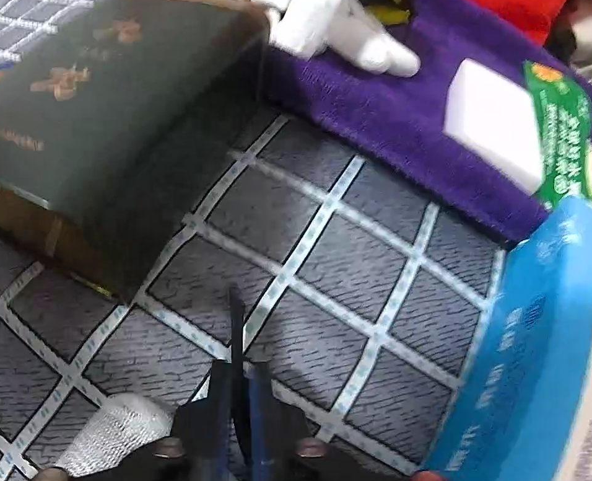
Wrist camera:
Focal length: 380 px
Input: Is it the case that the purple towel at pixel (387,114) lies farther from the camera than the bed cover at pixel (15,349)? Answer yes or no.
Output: yes
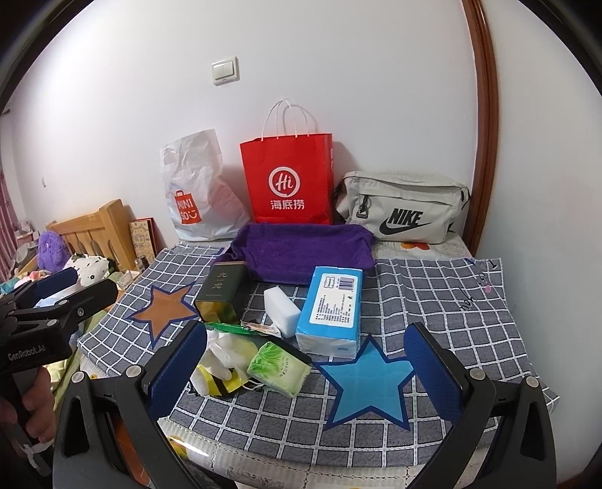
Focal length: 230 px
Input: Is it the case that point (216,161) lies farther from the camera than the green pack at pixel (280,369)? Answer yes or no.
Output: yes
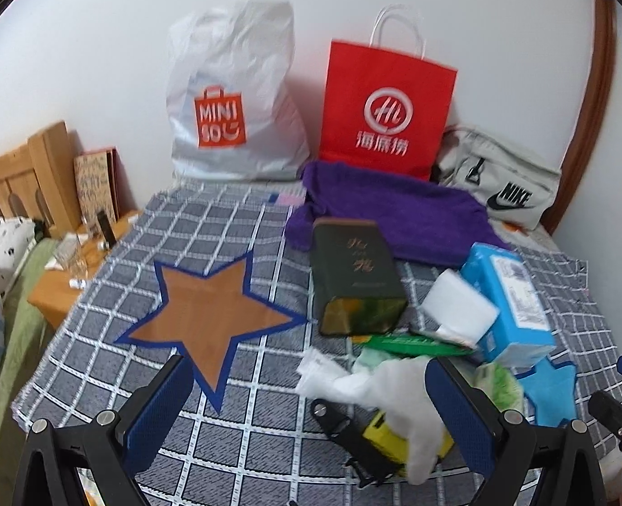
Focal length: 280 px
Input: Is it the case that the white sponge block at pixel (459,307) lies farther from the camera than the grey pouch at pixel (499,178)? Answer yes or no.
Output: no
